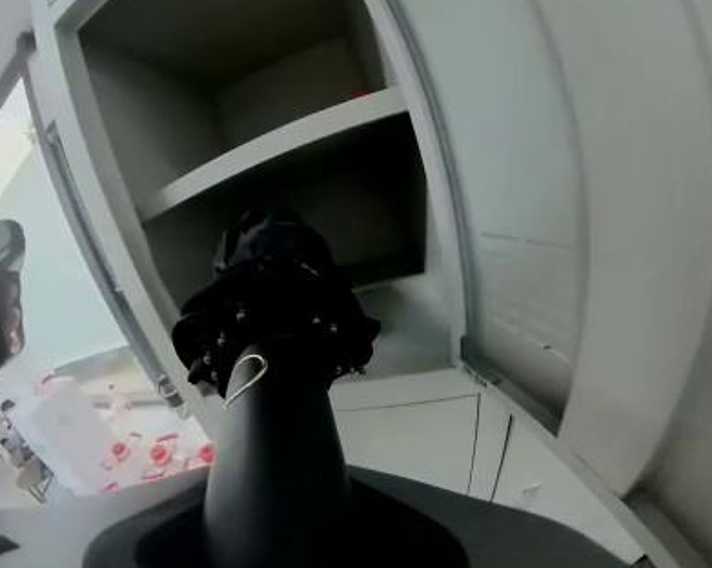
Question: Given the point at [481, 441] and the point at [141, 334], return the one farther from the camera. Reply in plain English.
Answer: The point at [141, 334] is more distant.

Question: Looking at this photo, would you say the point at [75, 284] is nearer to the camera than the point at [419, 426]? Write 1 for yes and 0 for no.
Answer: 0

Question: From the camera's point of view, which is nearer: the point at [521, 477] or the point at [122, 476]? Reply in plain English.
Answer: Should be the point at [521, 477].

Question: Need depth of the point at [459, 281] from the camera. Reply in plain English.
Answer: It's about 19.7 centimetres away.

